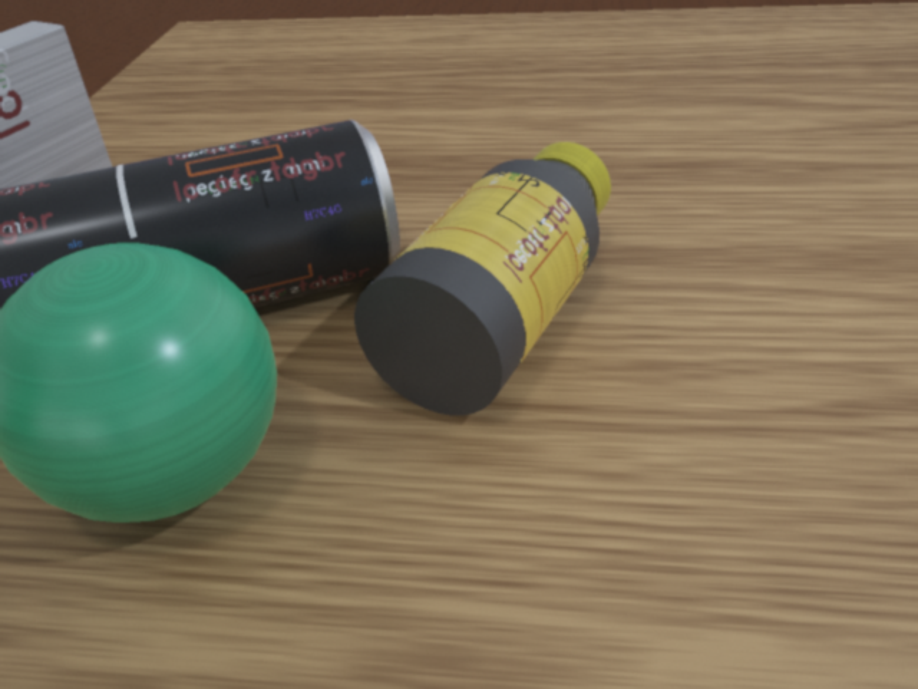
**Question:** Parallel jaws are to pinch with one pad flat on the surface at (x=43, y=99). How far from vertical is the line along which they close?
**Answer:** 90 deg

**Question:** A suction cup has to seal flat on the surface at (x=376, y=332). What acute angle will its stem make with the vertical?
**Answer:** 90 deg

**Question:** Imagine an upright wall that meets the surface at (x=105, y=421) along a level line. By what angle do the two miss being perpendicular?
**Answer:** 63 deg

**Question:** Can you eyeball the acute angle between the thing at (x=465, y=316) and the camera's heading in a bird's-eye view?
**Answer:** 31 deg

